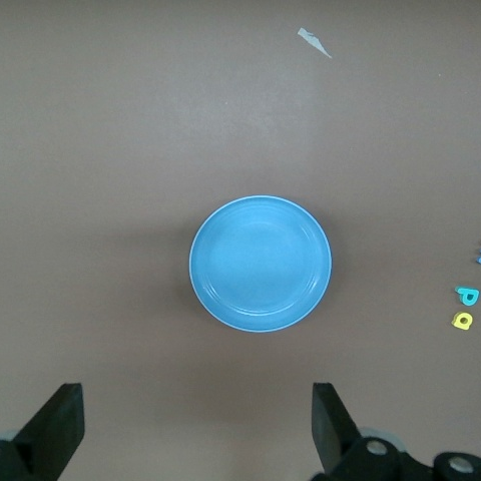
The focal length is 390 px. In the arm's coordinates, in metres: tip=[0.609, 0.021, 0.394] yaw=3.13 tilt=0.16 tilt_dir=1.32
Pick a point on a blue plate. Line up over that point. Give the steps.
Blue plate: at (259, 256)
Where the gripper would land: (226, 222)
Error right in the image: about 0.046 m
Error up in the image: about -0.050 m
Image right, in the arm's axes = (cos(yaw), sin(yaw)) = (cos(3.13), sin(3.13)) = (-1.000, 0.012)
Image up, in the arm's axes = (-sin(yaw), cos(yaw)) = (-0.012, -1.000)
Move = error right * image right + error up * image up = 0.046 * (-1.000, 0.012) + (-0.050) * (-0.012, -1.000) = (-0.045, 0.051) m
Goal = tip + move = (0.609, 0.021) + (-0.045, 0.051) = (0.564, 0.072) m
Length of the move = sqrt((-0.045)^2 + 0.051^2) = 0.068 m
Lined up to begin with (within 0.02 m)? 0.068 >= 0.02, so no
